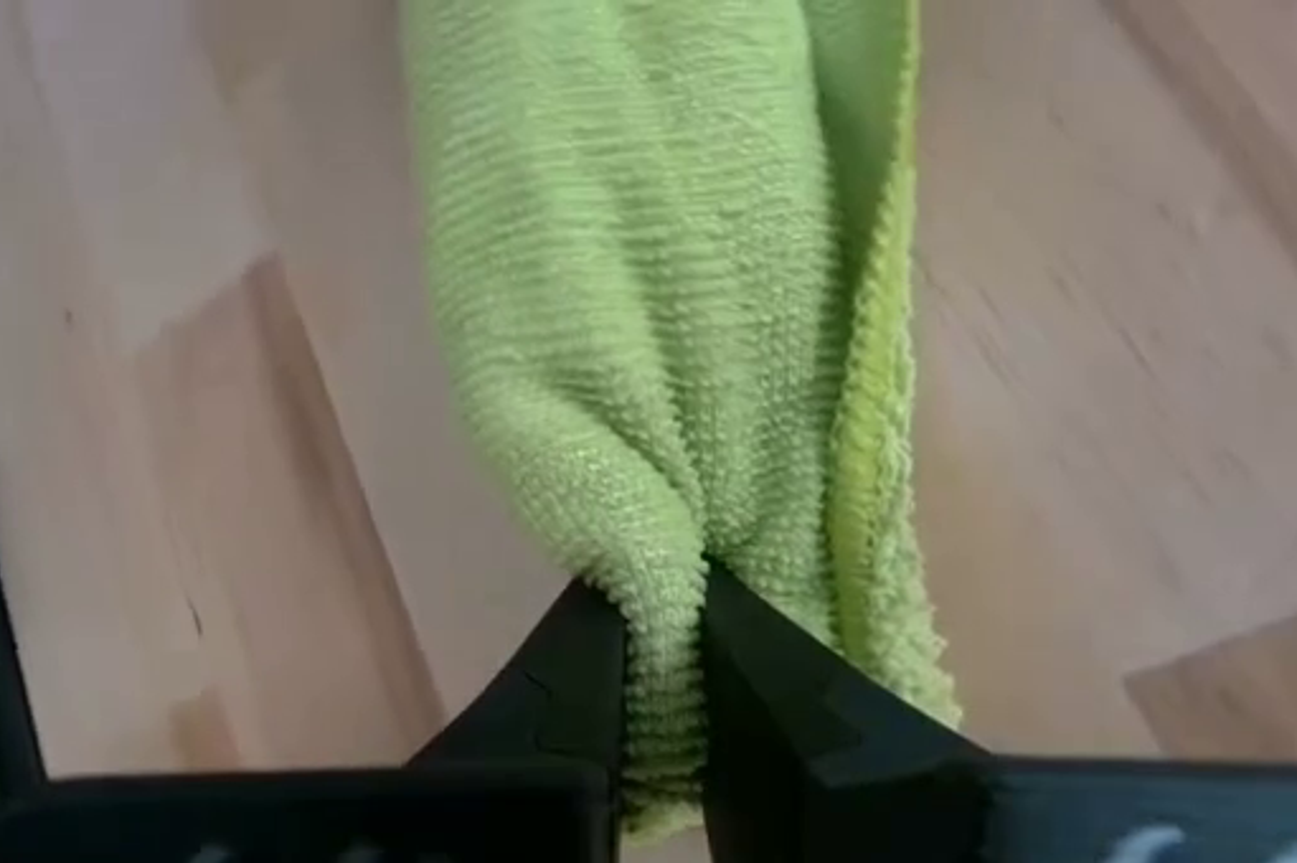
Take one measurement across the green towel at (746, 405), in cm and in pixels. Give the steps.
Actual span ≈ 5.6 cm
Edges: (469, 421), (910, 396)
Apparent span = √((910 − 469)² + (421 − 396)²) = 442 px
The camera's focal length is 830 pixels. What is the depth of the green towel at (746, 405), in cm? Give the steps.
Distance = focal length × actual span ÷ apparent span = 830 × 5.6 ÷ 442 = 10.5 cm
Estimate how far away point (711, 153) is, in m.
0.11
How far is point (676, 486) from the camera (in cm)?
10.3
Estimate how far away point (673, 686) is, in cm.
8.8
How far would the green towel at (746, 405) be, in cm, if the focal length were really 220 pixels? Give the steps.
Distance = focal length × actual span ÷ apparent span = 220 × 5.6 ÷ 442 = 2.8 cm
